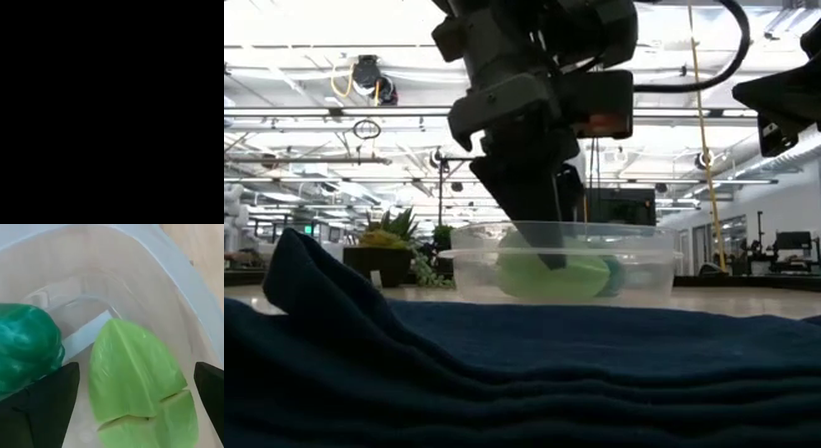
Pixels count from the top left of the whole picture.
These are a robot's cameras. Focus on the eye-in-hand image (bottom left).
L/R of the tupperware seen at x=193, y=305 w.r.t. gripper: right
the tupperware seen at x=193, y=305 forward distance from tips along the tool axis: 2.6 centimeters
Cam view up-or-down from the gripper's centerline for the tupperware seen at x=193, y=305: up
